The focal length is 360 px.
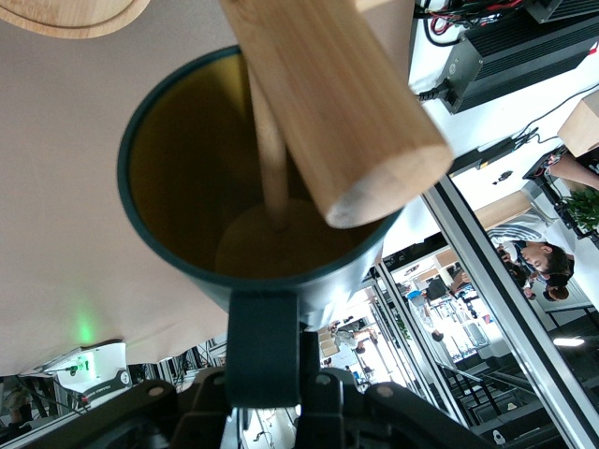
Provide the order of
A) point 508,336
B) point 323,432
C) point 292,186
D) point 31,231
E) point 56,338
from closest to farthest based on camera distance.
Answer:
point 323,432 < point 292,186 < point 508,336 < point 31,231 < point 56,338

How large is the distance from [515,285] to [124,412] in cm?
50.6

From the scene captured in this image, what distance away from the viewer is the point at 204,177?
0.452 feet

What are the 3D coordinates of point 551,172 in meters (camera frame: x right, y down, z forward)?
(0.989, -0.222, 1.426)

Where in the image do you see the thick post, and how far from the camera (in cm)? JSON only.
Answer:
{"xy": [347, 104], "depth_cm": 5.7}

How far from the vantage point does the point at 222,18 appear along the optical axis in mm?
341

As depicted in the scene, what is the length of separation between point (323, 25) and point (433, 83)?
60.1 cm

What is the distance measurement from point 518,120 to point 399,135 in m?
1.01

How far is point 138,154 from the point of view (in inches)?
4.08

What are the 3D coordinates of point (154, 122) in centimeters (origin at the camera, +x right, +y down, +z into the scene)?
(-4.4, -3.2, 10.8)

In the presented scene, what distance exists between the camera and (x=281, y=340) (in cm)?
9.1

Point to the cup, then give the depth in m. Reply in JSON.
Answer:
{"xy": [224, 179], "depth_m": 0.149}

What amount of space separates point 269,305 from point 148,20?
0.33m

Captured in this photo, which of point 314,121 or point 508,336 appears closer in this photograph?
point 314,121

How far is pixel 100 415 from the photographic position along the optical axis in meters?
0.10

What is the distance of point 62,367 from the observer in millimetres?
1069

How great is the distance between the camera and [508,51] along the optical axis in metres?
0.50

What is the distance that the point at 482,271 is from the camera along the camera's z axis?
0.49 metres

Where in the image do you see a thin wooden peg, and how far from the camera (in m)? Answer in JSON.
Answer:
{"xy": [269, 151], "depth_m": 0.108}
